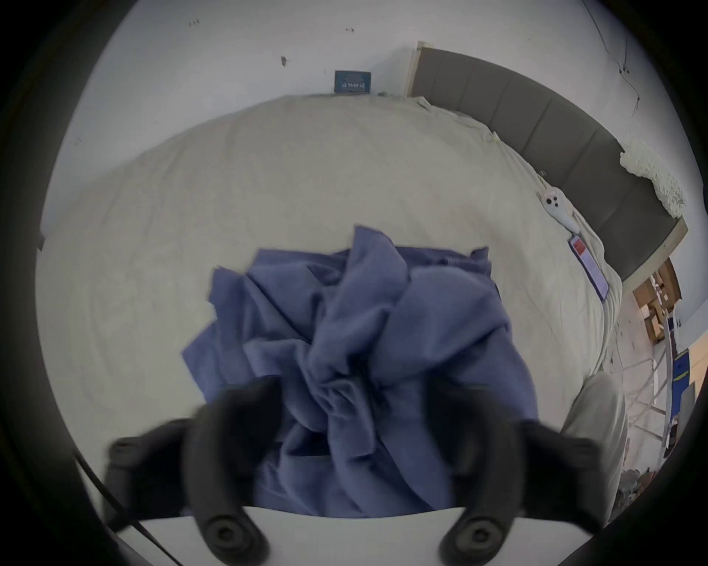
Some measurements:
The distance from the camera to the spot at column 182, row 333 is 6in.
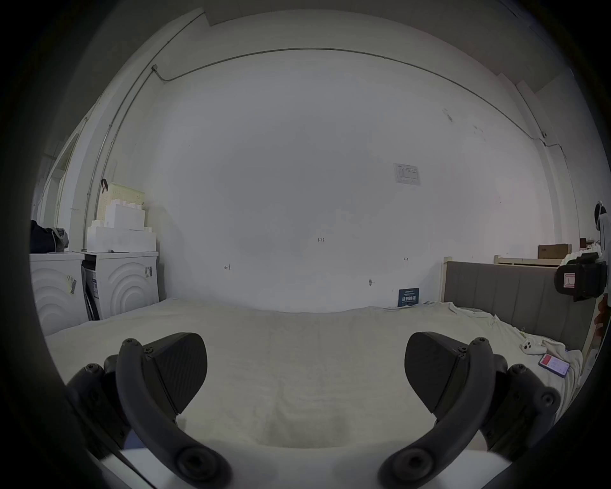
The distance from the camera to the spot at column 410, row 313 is 37in.
